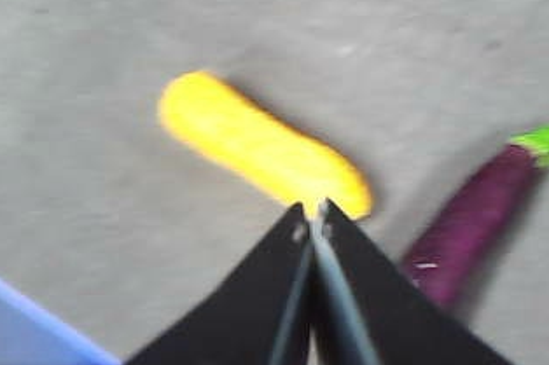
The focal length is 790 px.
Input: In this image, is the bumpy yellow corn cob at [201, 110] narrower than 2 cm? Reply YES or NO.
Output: NO
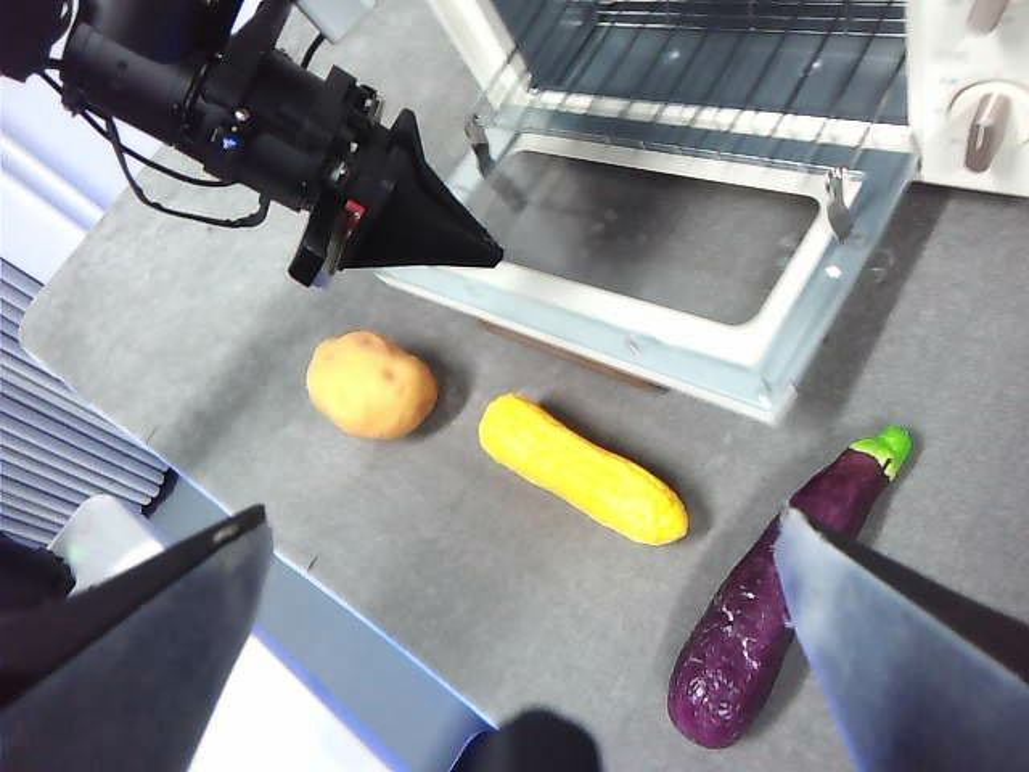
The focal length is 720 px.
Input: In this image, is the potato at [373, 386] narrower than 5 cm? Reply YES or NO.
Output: NO
